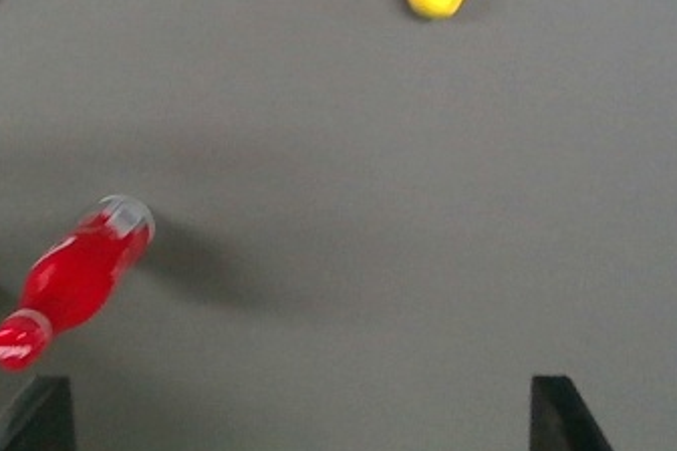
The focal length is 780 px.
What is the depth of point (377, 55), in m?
0.568
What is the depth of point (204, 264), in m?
0.619
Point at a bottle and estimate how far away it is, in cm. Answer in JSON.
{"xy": [75, 276], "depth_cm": 49.6}
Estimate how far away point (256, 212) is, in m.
0.604
